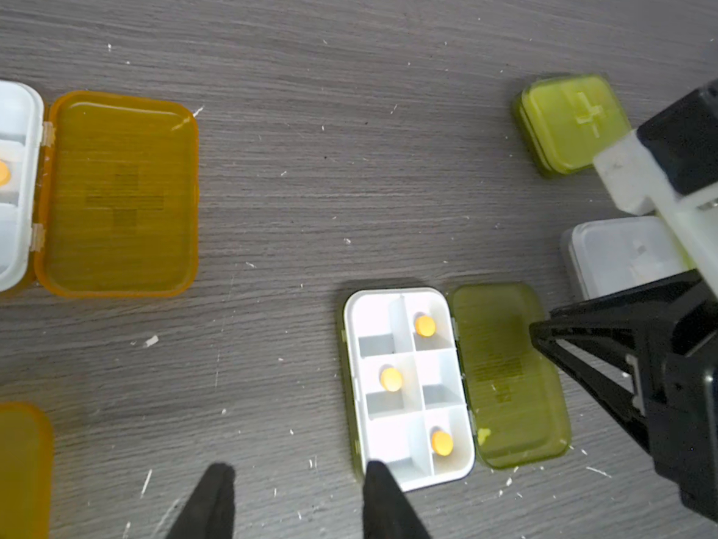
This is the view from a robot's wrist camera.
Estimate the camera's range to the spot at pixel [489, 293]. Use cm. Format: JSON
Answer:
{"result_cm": 28.6}
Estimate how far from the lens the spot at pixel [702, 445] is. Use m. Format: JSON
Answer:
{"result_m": 0.176}
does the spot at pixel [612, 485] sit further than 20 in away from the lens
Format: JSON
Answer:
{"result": false}
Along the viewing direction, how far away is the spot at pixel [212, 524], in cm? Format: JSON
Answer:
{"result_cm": 7.3}
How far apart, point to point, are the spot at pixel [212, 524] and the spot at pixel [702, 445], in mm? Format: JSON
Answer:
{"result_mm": 183}
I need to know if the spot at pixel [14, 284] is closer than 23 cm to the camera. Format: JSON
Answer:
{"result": true}
